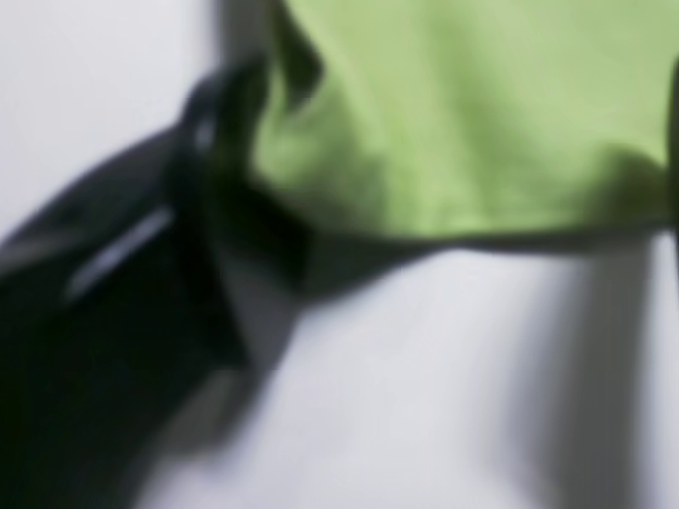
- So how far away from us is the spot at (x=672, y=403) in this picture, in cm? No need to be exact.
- 12 cm.
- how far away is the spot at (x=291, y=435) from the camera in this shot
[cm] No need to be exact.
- 12 cm.
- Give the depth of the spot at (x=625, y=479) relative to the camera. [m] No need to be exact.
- 0.12 m.
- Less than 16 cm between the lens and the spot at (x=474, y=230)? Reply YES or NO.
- YES.
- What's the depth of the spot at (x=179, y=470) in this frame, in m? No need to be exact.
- 0.12 m.
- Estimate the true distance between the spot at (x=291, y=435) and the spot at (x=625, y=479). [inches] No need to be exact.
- 2 in.
